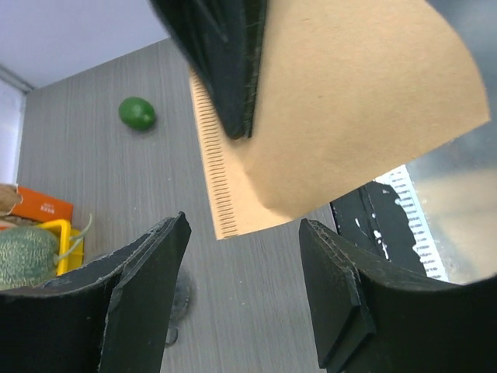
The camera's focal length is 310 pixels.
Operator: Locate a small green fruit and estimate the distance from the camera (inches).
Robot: (137, 113), 24 inches
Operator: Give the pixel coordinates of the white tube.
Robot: no white tube in this image
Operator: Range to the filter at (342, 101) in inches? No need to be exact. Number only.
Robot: 4
